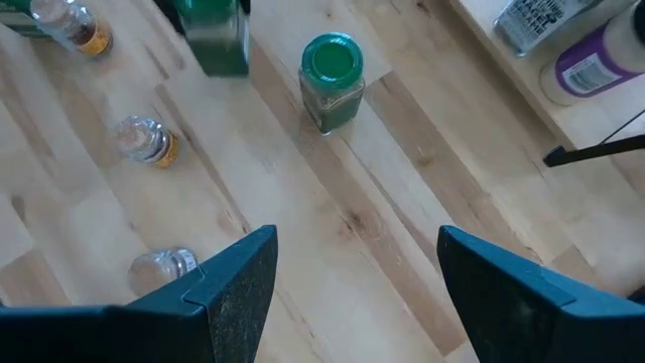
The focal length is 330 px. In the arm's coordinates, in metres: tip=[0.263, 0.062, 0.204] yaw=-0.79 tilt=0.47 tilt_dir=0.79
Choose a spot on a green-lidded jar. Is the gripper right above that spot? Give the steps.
Green-lidded jar: pixel (333, 84)
Going straight down, the gripper lands at: (340, 225)
Gap right in the picture: about -0.008 m
Gap up in the picture: about 0.101 m
Picture right, in the arm's axes = (cos(yaw), sin(yaw)) = (cos(-0.79), sin(-0.79)) = (0.704, -0.710)
Picture up, in the arm's axes = (-sin(yaw), cos(yaw)) = (0.710, 0.704)
Move = gap right * picture right + gap up * picture up = -0.008 * (0.704, -0.710) + 0.101 * (0.710, 0.704) = (0.066, 0.077) m
New position = tip + move = (0.263, 0.062) + (0.066, 0.077) = (0.329, 0.139) m
Distance to move = sqrt(0.066^2 + 0.077^2) = 0.101 m
Lined up (within 0.02 m)? 0.101 >= 0.02, so no
